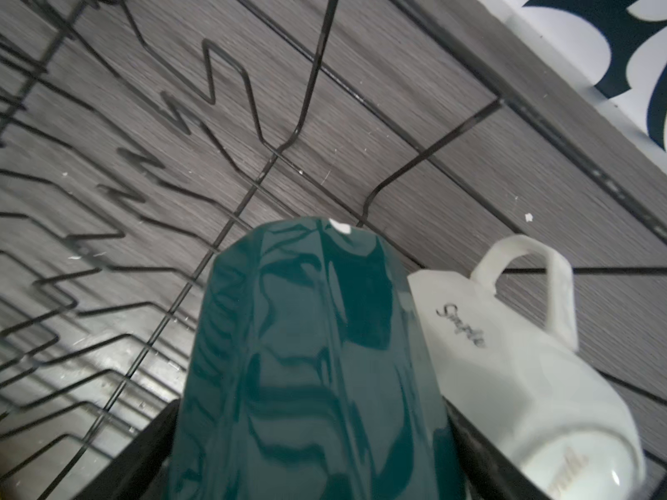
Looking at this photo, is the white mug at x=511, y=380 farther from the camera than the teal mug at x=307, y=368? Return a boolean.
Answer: True
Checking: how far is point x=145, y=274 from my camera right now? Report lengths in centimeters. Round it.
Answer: 20 centimeters
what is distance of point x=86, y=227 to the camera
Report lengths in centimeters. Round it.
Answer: 19 centimeters
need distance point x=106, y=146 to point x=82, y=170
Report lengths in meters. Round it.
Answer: 0.02 meters
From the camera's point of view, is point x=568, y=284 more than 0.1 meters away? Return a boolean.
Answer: True
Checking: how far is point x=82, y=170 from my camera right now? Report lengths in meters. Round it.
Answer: 0.19 meters
